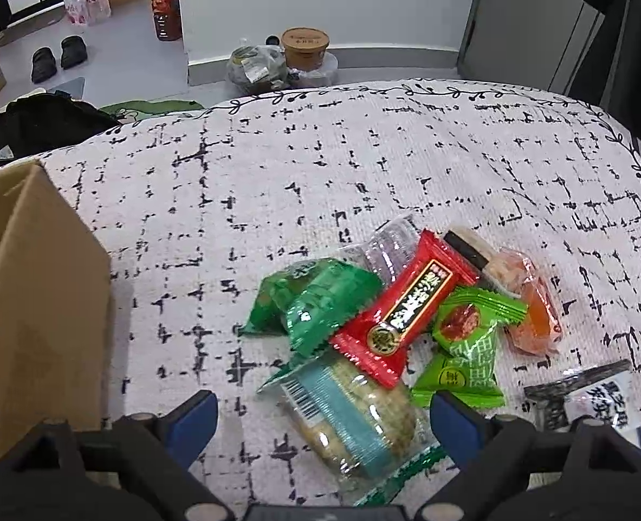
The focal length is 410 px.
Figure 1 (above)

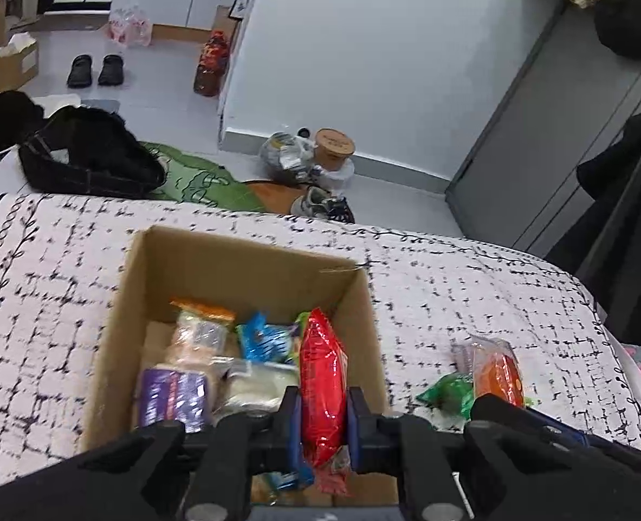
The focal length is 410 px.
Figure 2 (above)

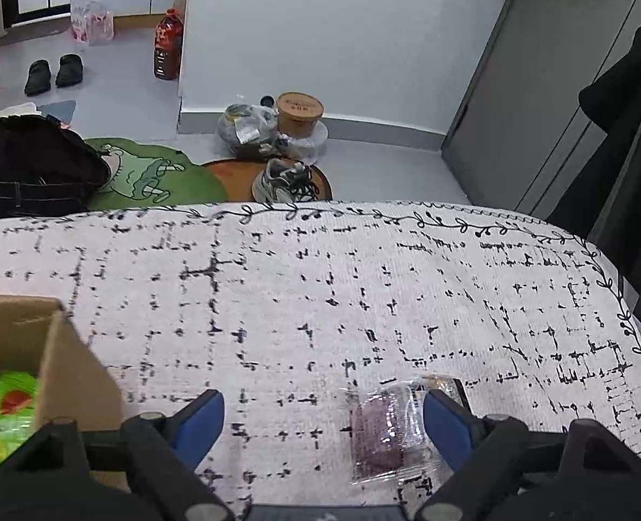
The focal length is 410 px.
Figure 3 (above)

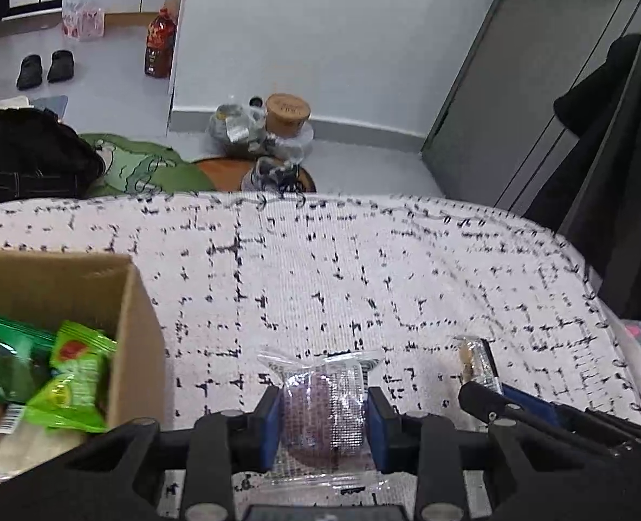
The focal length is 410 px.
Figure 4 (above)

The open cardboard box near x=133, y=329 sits 15cm from the camera.
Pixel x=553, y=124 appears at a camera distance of 89cm.
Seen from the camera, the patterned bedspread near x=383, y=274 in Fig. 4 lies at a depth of 32cm.
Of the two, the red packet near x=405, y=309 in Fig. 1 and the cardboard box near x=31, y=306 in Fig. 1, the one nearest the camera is the cardboard box.
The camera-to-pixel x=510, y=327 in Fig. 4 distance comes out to 32cm.
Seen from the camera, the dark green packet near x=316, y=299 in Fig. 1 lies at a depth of 16cm.
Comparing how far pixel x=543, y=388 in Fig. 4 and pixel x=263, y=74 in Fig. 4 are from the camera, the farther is pixel x=263, y=74 in Fig. 4.
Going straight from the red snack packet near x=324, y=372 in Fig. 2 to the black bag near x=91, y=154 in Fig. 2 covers 91cm.
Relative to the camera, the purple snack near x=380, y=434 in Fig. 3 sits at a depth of 18cm.
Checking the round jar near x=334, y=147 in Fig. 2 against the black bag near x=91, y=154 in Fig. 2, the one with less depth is the black bag.
